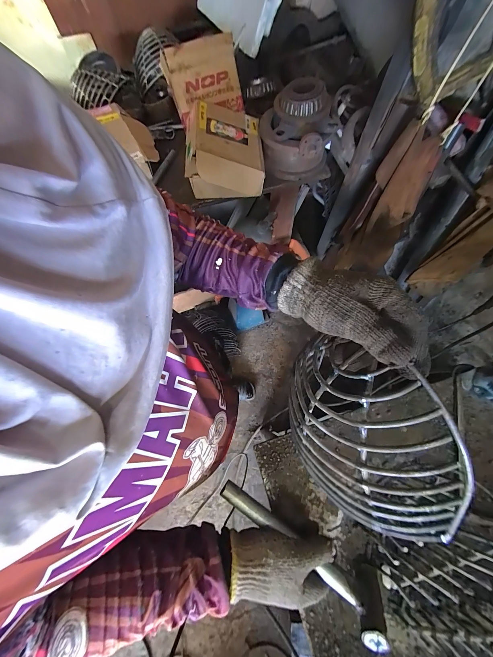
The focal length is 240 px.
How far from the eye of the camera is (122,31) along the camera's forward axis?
1.107 metres

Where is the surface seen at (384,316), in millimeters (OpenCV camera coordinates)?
(123, -11, 215)

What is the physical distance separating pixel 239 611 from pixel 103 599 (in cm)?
116.4

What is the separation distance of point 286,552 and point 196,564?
10.6 centimetres

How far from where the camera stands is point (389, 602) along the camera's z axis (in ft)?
1.105

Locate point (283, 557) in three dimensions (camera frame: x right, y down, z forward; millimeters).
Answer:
(44, 270, 282)

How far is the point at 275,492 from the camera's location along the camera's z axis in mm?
373

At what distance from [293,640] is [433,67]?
1704 mm

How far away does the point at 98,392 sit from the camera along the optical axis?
0.182 meters

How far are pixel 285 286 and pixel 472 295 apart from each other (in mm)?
1042

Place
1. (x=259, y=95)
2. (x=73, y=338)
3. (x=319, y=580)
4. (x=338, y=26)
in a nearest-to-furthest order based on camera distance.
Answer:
(x=73, y=338), (x=319, y=580), (x=259, y=95), (x=338, y=26)

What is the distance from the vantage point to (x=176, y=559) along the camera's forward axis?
0.282 metres

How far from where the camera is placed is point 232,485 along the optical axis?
1.117ft

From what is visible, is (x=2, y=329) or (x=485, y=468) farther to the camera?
(x=485, y=468)

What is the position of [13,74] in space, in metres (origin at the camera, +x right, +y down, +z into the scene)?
(-0.129, -0.141, 0.133)

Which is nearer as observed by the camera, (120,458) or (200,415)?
(120,458)

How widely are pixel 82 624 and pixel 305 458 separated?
11.20 inches

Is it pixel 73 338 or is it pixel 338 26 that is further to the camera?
pixel 338 26

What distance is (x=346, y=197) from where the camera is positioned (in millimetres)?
820

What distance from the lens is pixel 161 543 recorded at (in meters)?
0.298

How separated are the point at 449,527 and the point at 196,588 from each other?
0.887ft

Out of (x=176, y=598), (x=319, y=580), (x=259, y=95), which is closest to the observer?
(x=176, y=598)

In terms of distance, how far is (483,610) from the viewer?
332mm
